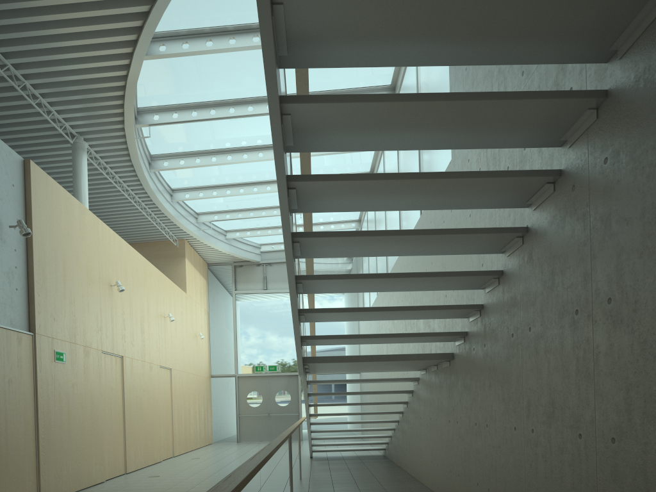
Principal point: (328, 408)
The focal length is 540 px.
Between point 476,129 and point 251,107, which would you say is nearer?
point 476,129

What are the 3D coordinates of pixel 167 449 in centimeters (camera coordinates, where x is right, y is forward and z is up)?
(-356, 1207, -90)

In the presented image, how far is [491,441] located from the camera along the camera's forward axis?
4.36 meters

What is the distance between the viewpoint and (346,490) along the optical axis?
6911mm

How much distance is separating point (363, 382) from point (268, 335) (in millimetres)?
10319

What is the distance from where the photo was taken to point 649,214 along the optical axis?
2230mm

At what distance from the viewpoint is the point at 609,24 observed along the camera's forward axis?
88.5 inches

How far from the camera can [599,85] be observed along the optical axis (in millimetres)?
2584

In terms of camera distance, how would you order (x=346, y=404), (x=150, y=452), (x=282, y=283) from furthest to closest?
(x=282, y=283) → (x=150, y=452) → (x=346, y=404)

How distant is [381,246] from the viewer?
369 cm

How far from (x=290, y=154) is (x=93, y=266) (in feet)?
16.9

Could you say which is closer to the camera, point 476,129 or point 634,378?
point 634,378

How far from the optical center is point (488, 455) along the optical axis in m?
4.44

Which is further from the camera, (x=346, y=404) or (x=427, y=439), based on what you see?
(x=346, y=404)

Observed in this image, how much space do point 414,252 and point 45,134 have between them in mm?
7077

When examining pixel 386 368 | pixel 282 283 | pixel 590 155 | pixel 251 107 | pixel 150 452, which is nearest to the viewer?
pixel 590 155

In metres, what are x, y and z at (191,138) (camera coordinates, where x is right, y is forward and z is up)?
(-2.43, 9.71, 4.83)

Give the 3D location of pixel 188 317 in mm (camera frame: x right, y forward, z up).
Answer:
(-3670, 14335, 2410)

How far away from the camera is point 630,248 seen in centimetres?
237

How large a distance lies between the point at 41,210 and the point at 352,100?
564 centimetres

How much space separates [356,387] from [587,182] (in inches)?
573

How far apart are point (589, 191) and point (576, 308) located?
57cm

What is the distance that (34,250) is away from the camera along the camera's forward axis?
6.50 metres
